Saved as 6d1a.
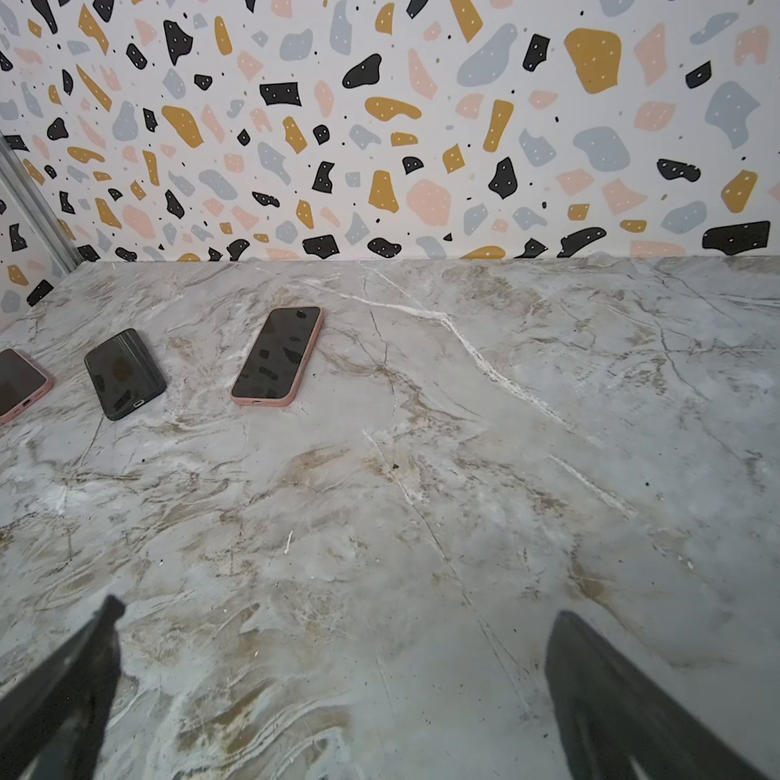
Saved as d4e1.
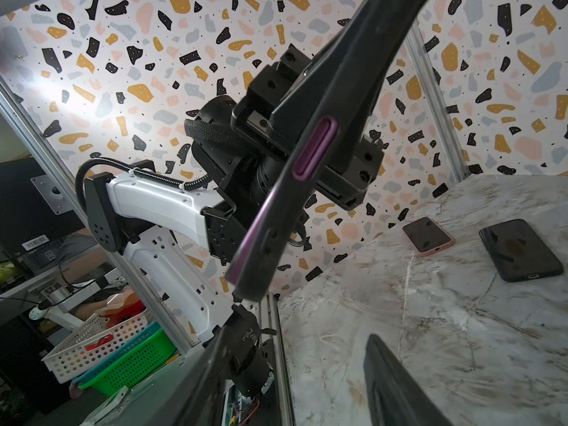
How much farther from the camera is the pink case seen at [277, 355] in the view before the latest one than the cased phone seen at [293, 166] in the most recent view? 17.0 inches
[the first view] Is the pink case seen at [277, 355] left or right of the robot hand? left
